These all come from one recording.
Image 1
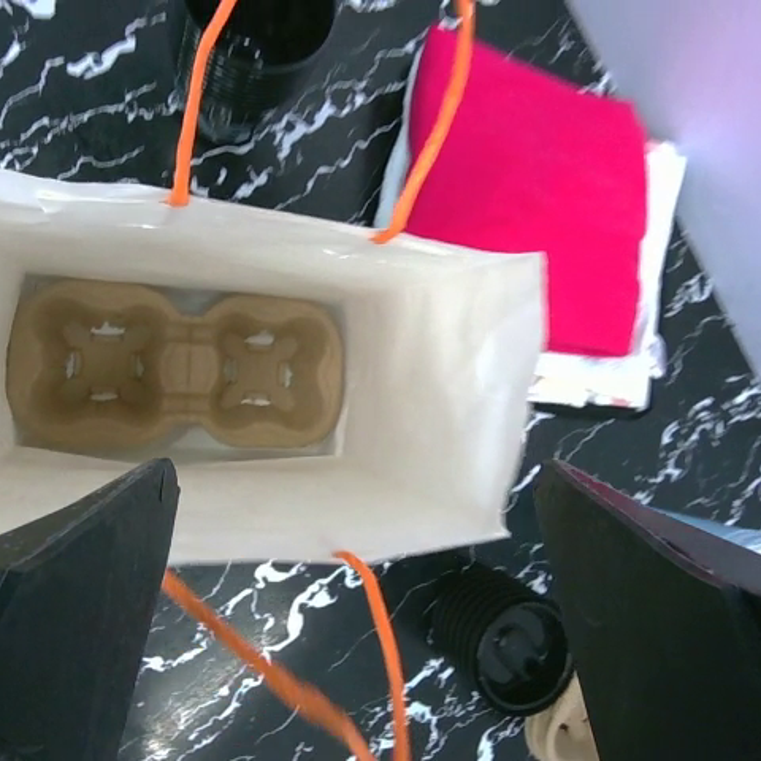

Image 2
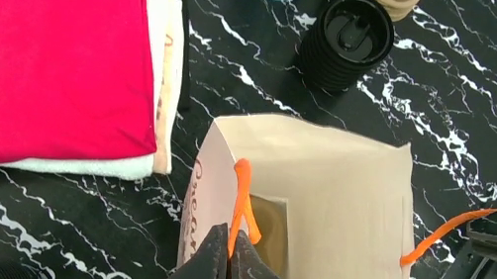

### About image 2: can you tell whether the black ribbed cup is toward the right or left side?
right

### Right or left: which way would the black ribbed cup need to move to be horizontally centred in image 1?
left

